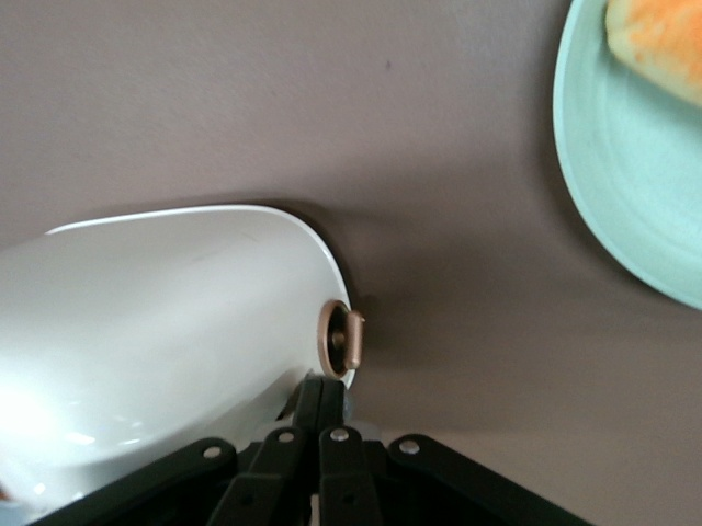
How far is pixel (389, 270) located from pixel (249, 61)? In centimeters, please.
approx. 13 cm
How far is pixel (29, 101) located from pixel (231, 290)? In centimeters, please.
approx. 22 cm
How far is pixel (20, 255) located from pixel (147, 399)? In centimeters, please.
approx. 12 cm
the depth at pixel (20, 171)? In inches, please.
approx. 11 in
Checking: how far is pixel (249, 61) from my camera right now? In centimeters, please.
approx. 22 cm
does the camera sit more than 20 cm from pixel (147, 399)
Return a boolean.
false
